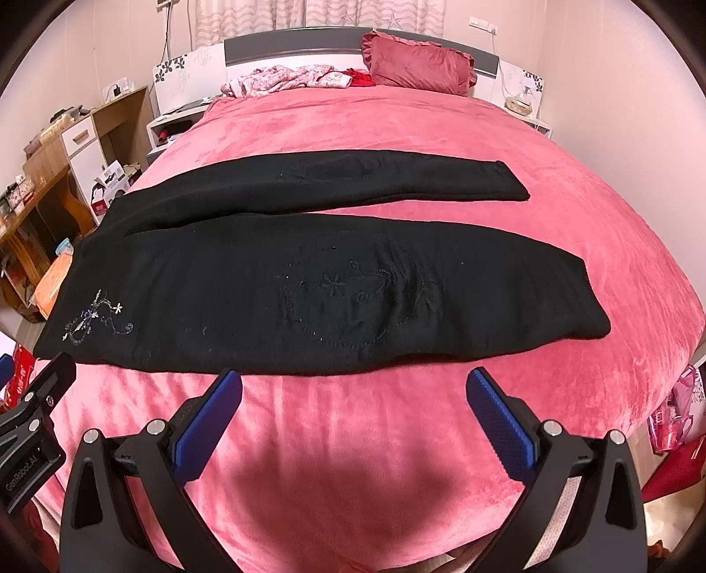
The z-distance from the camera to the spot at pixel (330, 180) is 36 centimeters.
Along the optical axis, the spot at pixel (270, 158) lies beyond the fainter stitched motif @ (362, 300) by 17 centimeters.
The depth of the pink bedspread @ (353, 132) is 55 centimeters.
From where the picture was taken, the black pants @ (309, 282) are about 26 centimeters away.
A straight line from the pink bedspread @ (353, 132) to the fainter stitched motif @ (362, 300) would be 49 centimeters long.
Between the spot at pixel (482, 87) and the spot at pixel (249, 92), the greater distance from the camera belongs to the spot at pixel (482, 87).
